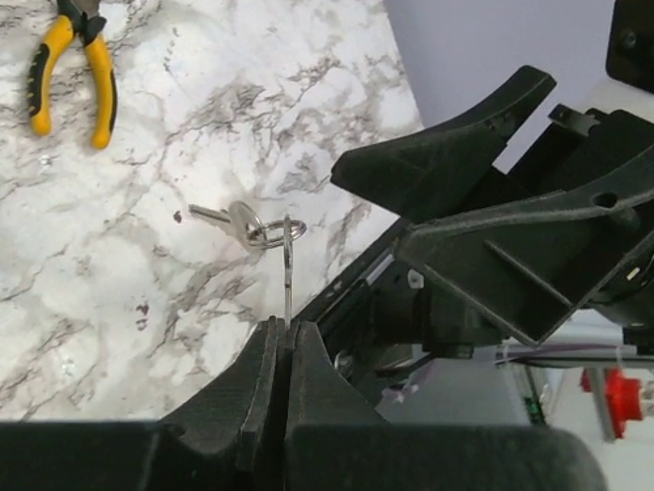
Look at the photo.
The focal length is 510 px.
Can you measure the point at [293, 101] to the point at [475, 297]? Answer in cm. A rough figure will do. Digits only.
Answer: 38
Distance to the point at [241, 96] exceeds distance to the point at [96, 343] by how much? Answer in cm. A rough figure will do. Digits only.
Answer: 13
Does the gap between the lens and the point at [213, 110] exceed 90cm? Yes or no?
Answer: no
